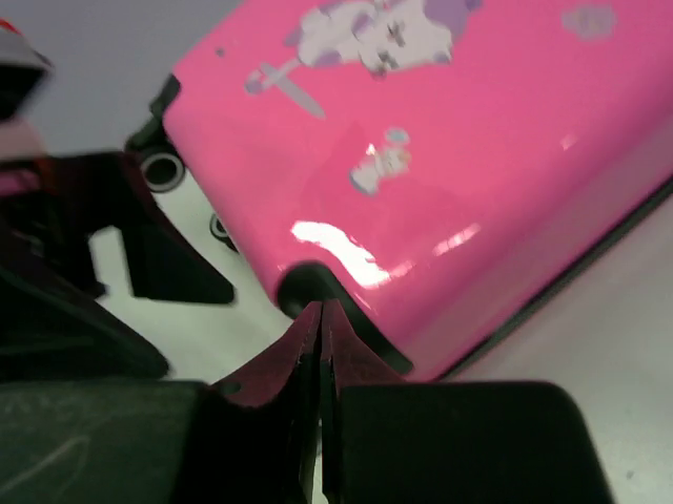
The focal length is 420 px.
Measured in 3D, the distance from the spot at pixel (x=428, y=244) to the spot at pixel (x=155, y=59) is 72.9 centimeters.
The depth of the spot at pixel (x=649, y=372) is 31.9 centimeters.
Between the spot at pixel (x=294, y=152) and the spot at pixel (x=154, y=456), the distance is 24.4 centimeters.
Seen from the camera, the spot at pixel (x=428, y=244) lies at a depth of 20.5 centimeters.
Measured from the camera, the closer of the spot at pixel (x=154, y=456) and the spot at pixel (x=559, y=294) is the spot at pixel (x=154, y=456).
